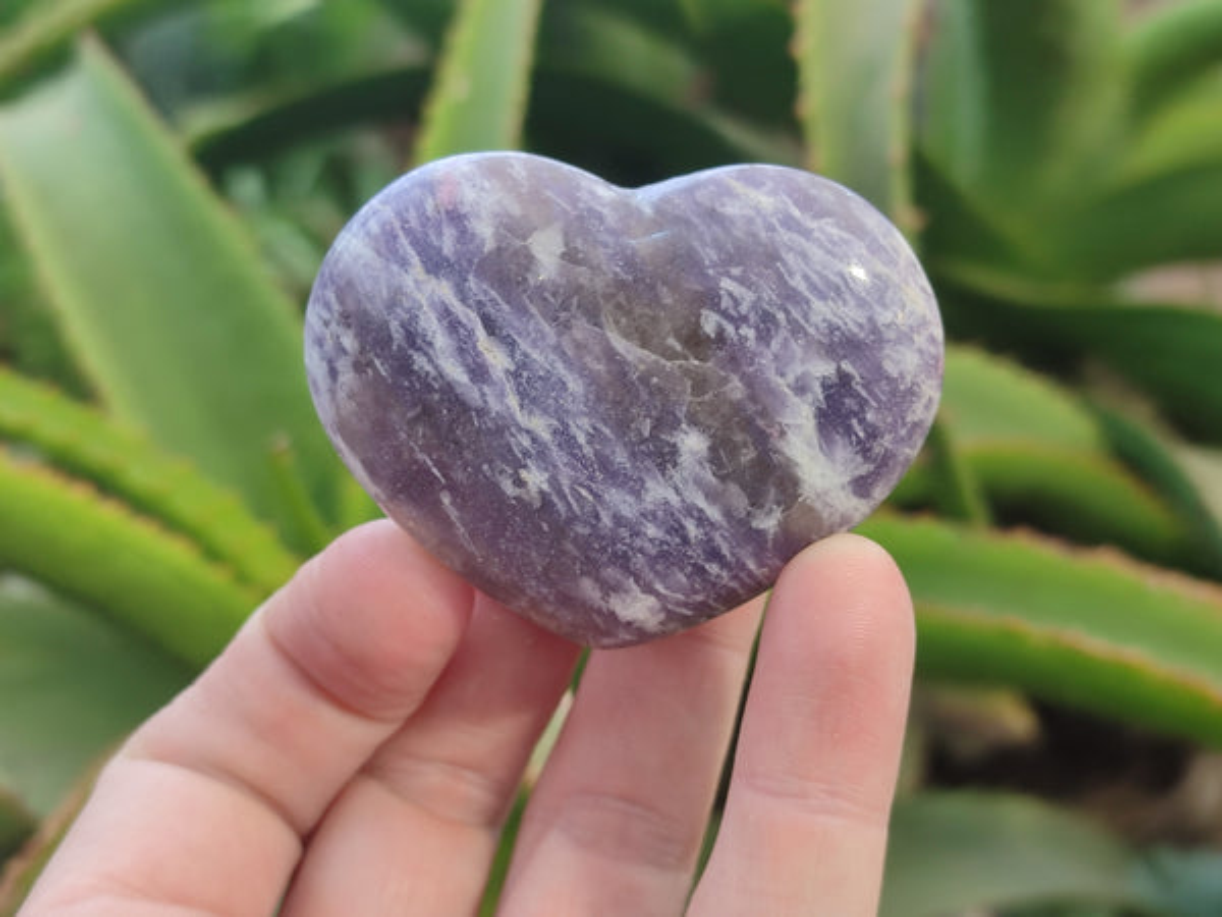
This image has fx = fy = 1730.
Does the heart-shaped stone at <624, 380> have a width larger than 3 centimetres? yes
What's the distance from my viewpoint to the heart-shaped stone at <624, 380>? 18.1 centimetres
